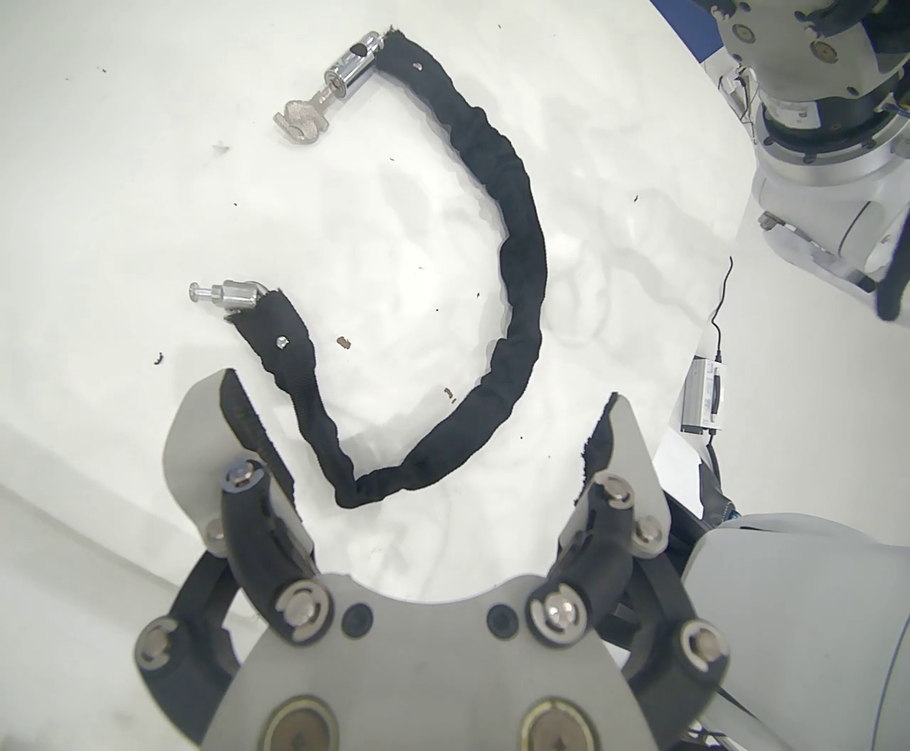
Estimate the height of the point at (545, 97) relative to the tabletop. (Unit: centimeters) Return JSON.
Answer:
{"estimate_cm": 0.0}
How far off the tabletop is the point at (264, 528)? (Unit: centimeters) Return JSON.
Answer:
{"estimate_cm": 14.4}
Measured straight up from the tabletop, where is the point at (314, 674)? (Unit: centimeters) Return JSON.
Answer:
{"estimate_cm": 16.9}
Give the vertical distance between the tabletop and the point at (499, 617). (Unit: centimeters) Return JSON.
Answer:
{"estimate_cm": 17.2}
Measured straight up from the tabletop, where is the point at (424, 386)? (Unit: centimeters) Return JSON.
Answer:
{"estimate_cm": 0.0}
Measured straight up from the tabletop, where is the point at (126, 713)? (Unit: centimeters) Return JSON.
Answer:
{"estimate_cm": 3.9}
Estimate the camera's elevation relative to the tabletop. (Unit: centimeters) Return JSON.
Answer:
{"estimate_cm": 22.4}
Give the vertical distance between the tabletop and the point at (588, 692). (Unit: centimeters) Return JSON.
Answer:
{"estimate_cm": 18.5}
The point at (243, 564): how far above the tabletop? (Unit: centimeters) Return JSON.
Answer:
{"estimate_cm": 14.6}
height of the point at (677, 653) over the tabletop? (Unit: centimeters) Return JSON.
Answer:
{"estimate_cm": 18.4}
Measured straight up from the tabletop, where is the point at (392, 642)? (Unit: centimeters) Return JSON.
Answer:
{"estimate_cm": 16.9}
